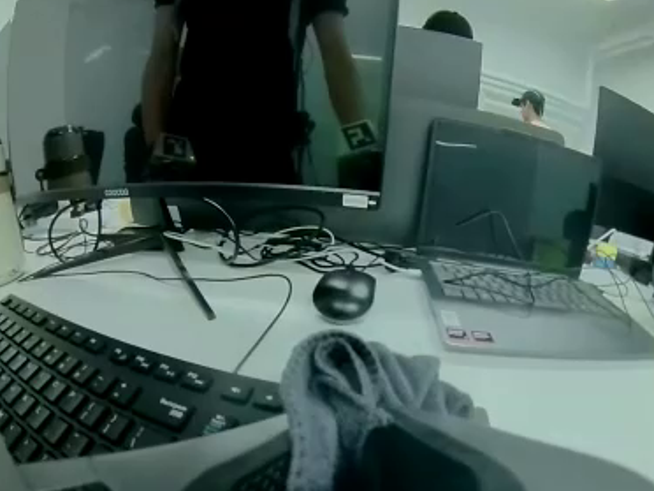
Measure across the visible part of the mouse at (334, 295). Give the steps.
Physical span ≈ 5.5 cm
Edge pixels: (313, 295), (373, 295)
Span in pixels = 373 − 313 = 60 px
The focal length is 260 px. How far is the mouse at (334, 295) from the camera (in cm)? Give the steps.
Depth = focal length × physical span / span in pixels = 260 × 5.5 / 60 = 23.8 cm
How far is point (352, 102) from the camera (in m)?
0.197
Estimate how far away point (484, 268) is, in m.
0.358
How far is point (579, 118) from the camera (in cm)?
243.2
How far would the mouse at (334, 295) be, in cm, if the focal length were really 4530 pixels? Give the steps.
Depth = focal length × physical span / span in pixels = 4530 × 5.5 / 60 = 415.2 cm
